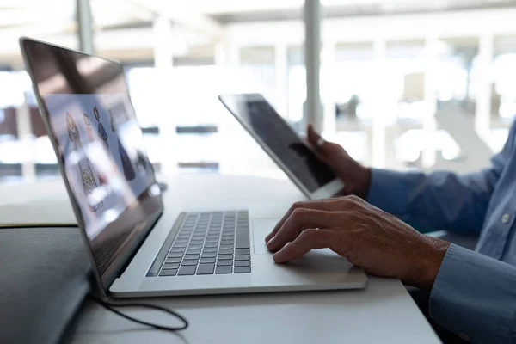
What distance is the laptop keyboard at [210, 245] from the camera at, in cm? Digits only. 67.2
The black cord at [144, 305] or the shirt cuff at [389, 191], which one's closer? black cord
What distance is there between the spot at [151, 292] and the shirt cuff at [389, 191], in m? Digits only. 0.474
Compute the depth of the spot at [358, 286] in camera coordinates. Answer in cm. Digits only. 58.6
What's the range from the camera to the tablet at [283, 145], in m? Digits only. 0.899
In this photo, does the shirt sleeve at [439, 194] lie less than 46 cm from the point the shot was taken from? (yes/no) No
